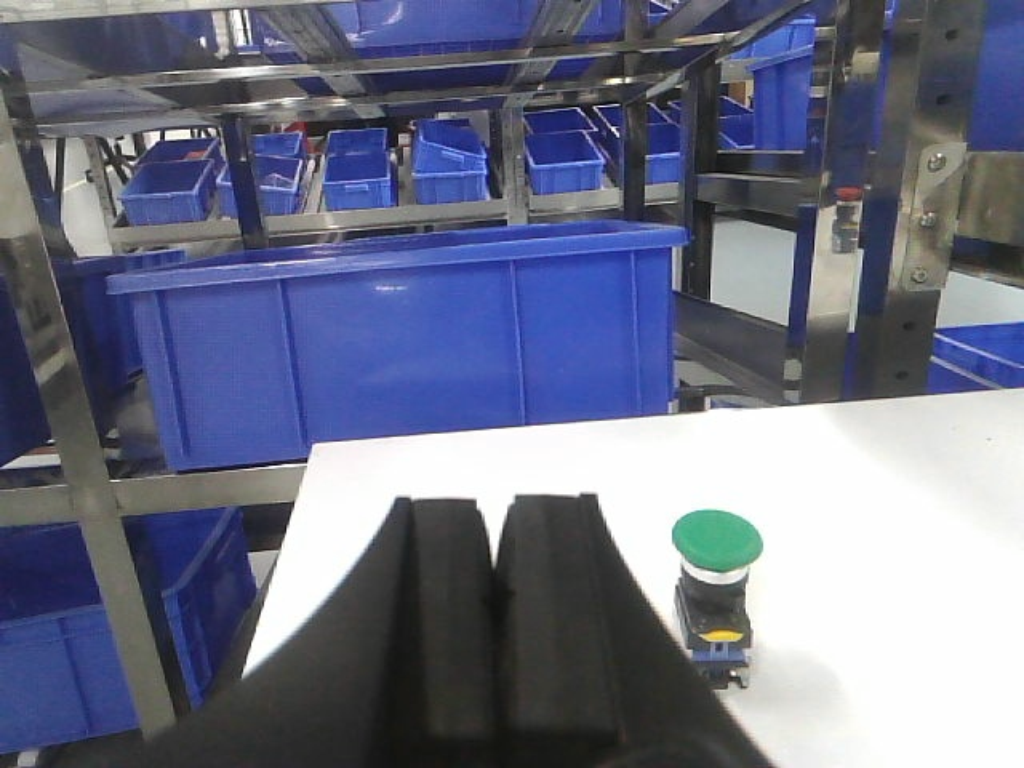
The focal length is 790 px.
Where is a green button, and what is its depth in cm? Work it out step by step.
Location: (716, 540)
Opposite edges: (672, 536), (762, 546)
Size in the image = sqrt((762 - 672)^2 + (546 - 536)^2) = 91 px
Physical size ≈ 3.7 cm
Depth = focal length * physical size / size in the image = 790 * 3.7 / 91 = 32.1 cm
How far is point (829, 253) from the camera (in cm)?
65.2
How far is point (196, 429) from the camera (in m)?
0.669
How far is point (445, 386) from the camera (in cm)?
66.9
